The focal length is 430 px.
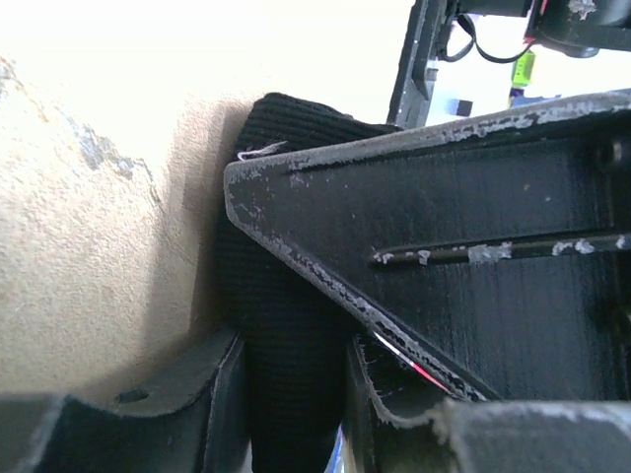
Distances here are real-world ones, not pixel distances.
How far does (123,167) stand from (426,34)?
304mm

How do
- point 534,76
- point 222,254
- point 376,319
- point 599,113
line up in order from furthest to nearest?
point 534,76 > point 222,254 > point 376,319 > point 599,113

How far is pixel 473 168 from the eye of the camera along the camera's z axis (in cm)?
8.0

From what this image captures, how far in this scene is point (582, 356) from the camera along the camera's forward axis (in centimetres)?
7.8

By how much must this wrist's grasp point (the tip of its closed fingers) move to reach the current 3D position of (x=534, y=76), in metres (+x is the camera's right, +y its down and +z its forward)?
(1.171, -0.877, 2.079)

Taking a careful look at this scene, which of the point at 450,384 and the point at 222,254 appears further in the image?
the point at 222,254

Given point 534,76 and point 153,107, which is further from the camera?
point 534,76

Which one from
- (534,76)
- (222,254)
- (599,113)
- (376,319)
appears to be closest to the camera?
(599,113)

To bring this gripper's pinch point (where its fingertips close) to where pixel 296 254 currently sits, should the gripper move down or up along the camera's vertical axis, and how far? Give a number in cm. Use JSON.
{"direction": "up", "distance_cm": 2.1}

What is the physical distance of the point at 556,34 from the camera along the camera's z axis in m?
0.31

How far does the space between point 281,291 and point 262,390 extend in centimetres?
2.6

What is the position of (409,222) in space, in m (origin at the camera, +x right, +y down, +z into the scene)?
(0.019, -0.003, 0.083)

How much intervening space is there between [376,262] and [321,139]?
0.04 m

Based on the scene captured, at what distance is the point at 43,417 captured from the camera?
0.129 feet

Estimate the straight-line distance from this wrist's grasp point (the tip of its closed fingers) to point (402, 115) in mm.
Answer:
225

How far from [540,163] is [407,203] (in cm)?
2.5

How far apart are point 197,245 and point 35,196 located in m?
0.05

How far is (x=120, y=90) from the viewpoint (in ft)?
0.25

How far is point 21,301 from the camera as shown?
68 millimetres

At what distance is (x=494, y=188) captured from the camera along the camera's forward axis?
0.260 ft

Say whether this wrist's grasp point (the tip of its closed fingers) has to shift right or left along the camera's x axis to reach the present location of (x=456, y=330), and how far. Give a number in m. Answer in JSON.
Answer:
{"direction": "right", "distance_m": 0.033}

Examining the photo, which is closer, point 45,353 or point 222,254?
point 45,353

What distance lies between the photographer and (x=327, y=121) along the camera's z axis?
3.98 inches

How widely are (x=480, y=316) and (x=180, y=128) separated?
75 millimetres

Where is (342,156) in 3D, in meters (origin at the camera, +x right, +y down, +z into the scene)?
(0.005, -0.016, 0.084)

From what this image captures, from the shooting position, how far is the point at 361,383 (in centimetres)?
8.8

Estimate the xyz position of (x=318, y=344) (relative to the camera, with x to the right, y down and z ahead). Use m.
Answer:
(0.001, 0.027, 0.105)
